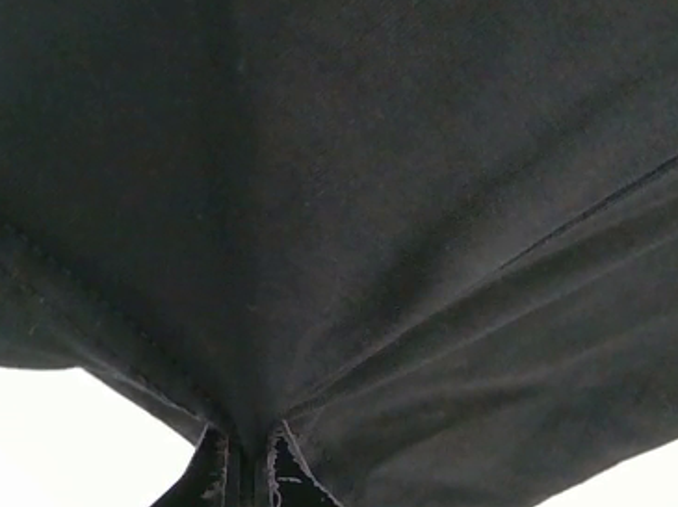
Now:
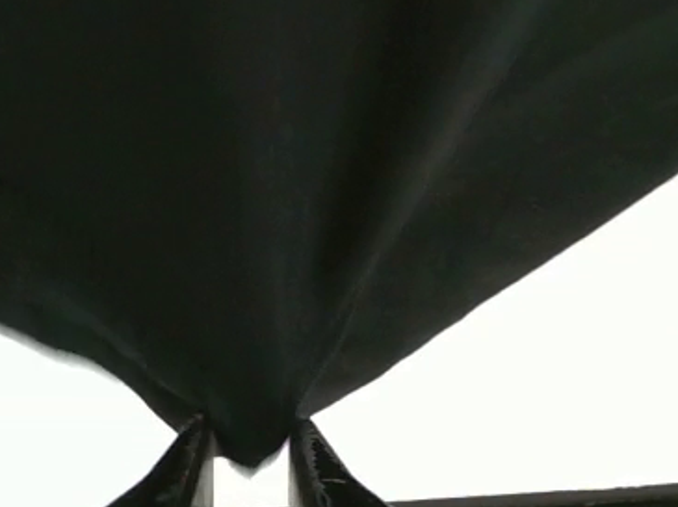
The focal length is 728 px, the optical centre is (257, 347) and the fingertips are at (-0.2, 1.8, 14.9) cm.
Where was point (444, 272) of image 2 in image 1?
[575, 446]
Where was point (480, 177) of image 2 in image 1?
[624, 378]
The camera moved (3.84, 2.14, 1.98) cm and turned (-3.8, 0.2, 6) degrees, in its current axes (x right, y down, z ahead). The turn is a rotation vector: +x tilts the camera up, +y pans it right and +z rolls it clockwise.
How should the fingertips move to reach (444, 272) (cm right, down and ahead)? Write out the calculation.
In image 1: (575, 446)
Lens distortion: small
Corrected for the turn = (575, 446) rotated by (3.8, -0.2, -6) degrees = (576, 364)
Parallax in x = 576 - 444 = 132 px
Pixels from centre = 576 - 257 = 319 px
Depth = (focal length * move right - pixels from centre * move ahead) / parallax = (728 * 3.84 - 319 * 1.98) / 132 = (2795.52 - 631.62) / 132 = 2163.9 / 132 = 16.4 cm
Right of the camera = (x - centre x) * depth / focal length = (444 - 257) * 16.4 / 728 = 4.2 cm
Down from the camera = (y - centre y) * depth / focal length = (272 - 347) * 16.4 / 728 = -1.7 cm
Offset = (right, down, depth) - fingertips = (4.2, -1.7, 16.4) - (-0.2, 1.8, 14.9) = (4.4, -3.5, 1.5) cm
Would the fingertips close on that exact spot? no
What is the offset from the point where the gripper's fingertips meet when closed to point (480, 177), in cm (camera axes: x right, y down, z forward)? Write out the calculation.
In image 1: (624, 378)
Lens distortion: small
Corrected for the turn = (624, 378) rotated by (3.8, -0.2, -6) degrees = (620, 291)
Parallax in x = 620 - 480 = 140 px
Pixels from centre = 620 - 257 = 363 px
Depth = (focal length * move right - pixels from centre * move ahead) / parallax = (728 * 3.84 - 363 * 1.98) / 140 = (2795.52 - 718.74) / 140 = 2076.78 / 140 = 14.8 cm
Right of the camera = (x - centre x) * depth / focal length = (480 - 257) * 14.8 / 728 = 4.5 cm
Down from the camera = (y - centre y) * depth / focal length = (177 - 347) * 14.8 / 728 = -3.5 cm
Offset = (right, down, depth) - fingertips = (4.5, -3.5, 14.8) - (-0.2, 1.8, 14.9) = (4.7, -5.3, -0.1) cm
Would the fingertips close on that exact spot? no
